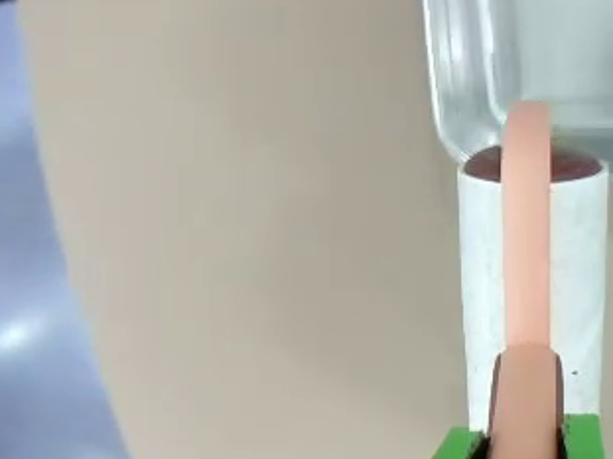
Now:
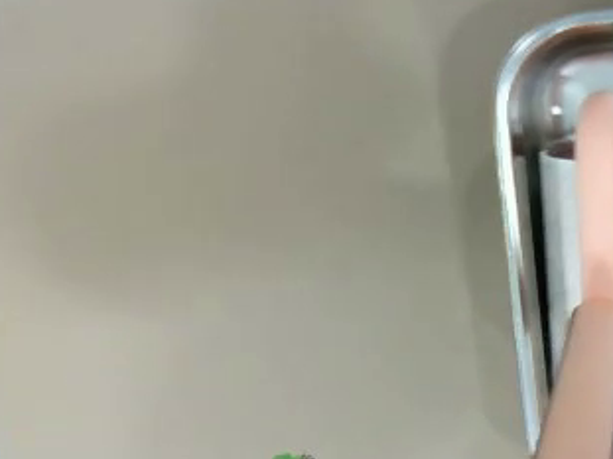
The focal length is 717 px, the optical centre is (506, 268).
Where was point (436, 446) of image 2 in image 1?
[388, 139]
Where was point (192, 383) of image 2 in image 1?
[212, 99]
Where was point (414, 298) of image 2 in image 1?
[375, 14]
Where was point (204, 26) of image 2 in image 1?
out of view
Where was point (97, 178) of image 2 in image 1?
out of view
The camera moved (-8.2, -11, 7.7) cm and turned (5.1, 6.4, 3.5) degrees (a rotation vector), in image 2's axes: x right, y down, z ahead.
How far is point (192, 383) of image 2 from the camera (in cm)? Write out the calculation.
Same point in image 1: (212, 99)
Lens distortion: too large to triangulate
Depth: about 31.6 cm
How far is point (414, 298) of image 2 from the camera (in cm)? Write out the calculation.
Same point in image 1: (375, 14)
Lens distortion: too large to triangulate
Depth: about 28.8 cm
